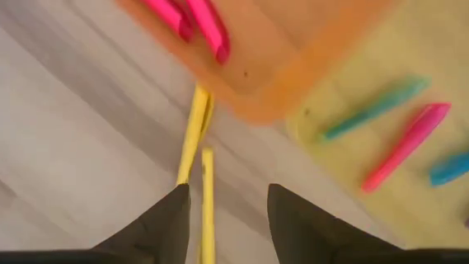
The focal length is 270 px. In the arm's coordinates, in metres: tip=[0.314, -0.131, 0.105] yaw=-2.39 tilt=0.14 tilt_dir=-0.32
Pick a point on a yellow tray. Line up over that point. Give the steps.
Yellow tray: at (419, 44)
Where the gripper would land: (226, 139)
Gap right in the image ≈ 0.144 m
Gap up in the image ≈ 0.075 m
Image right, in the arm's axes = (cos(yaw), sin(yaw)) = (cos(-2.39), sin(-2.39)) = (-0.731, -0.683)
Image up, in the arm's axes = (-sin(yaw), cos(yaw)) = (0.683, -0.731)
Move = gap right × image right + gap up × image up = 0.144 × (-0.731, -0.683) + 0.075 × (0.683, -0.731) = (-0.054, -0.153) m
New position = tip + move = (0.314, -0.131) + (-0.054, -0.153) = (0.260, -0.284) m
Length of the move = √((-0.054)² + (-0.153)²) = 0.162 m
Lined up before moving (within 0.02 m)? 0.162 ≥ 0.02, so no
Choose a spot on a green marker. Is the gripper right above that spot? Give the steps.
Green marker: at (415, 85)
Where the gripper would land: (226, 139)
Gap right in the image ≈ 0.148 m
Gap up in the image ≈ 0.045 m
Image right, in the arm's axes = (cos(yaw), sin(yaw)) = (cos(-2.39), sin(-2.39)) = (-0.731, -0.683)
Image up, in the arm's axes = (-sin(yaw), cos(yaw)) = (0.683, -0.731)
Move = gap right × image right + gap up × image up = 0.148 × (-0.731, -0.683) + 0.045 × (0.683, -0.731) = (-0.077, -0.134) m
New position = tip + move = (0.314, -0.131) + (-0.077, -0.134) = (0.237, -0.265) m
Length of the move = √((-0.077)² + (-0.134)²) = 0.155 m
Lined up (within 0.02 m)? 0.155 ≥ 0.02, so no
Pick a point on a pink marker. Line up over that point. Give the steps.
Pink marker: at (430, 118)
Where the gripper would land: (226, 139)
Gap right in the image ≈ 0.156 m
Gap up in the image ≈ 0.021 m
Image right, in the arm's axes = (cos(yaw), sin(yaw)) = (cos(-2.39), sin(-2.39)) = (-0.731, -0.683)
Image up, in the arm's axes = (-sin(yaw), cos(yaw)) = (0.683, -0.731)
Move = gap right × image right + gap up × image up = 0.156 × (-0.731, -0.683) + 0.021 × (0.683, -0.731) = (-0.100, -0.122) m
New position = tip + move = (0.314, -0.131) + (-0.100, -0.122) = (0.214, -0.253) m
Length of the move = √((-0.100)² + (-0.122)²) = 0.158 m
Lined up before moving (within 0.02 m)? 0.158 ≥ 0.02, so no
